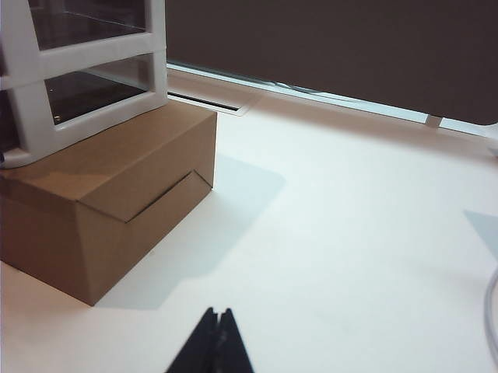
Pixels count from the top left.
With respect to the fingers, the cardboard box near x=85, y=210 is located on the left.
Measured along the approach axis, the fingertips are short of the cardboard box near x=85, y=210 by 10.8 cm.
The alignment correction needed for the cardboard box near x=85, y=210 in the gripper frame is 9.3 cm left and 4.1 cm down.
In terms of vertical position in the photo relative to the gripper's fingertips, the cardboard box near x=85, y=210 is further up.
